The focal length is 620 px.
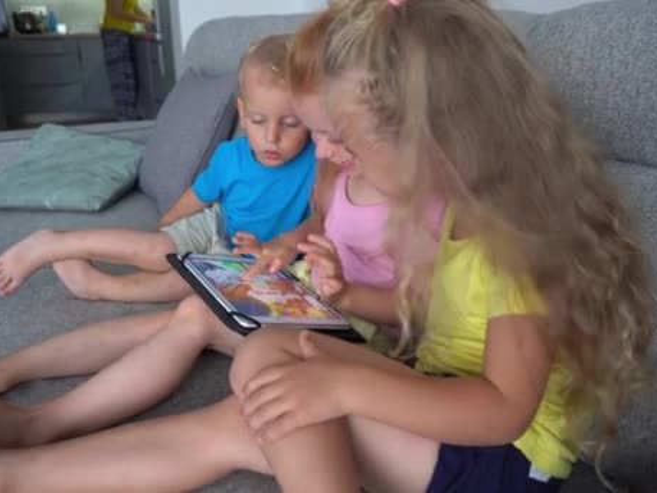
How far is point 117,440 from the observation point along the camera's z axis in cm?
74

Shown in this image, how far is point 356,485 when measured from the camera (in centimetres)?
65

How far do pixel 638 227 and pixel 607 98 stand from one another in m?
0.17

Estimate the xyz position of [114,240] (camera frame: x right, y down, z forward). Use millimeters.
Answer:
(-426, -13, 1241)

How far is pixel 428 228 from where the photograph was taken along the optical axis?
2.41ft

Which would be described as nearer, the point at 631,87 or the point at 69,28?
the point at 631,87

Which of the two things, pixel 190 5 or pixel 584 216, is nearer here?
pixel 584 216

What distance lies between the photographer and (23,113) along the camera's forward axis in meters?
5.04

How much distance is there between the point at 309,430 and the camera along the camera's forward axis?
64 centimetres

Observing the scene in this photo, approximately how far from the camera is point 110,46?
4157mm

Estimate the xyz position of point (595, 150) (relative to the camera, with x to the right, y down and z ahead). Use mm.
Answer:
(307, -110, 703)

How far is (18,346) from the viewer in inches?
40.1

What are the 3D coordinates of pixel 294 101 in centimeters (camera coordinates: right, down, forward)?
(-5, -23, 98)

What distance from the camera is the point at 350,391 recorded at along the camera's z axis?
636mm

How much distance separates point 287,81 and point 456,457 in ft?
2.06

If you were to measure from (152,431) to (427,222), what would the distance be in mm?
410

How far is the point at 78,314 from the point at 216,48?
99cm

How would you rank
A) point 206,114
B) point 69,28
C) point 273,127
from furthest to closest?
point 69,28
point 206,114
point 273,127

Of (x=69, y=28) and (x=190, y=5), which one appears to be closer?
(x=190, y=5)

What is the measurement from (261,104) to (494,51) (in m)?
0.62

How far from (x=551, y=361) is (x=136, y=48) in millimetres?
3912

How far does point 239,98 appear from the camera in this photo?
129 cm

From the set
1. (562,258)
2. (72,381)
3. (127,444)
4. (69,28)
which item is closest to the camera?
(562,258)
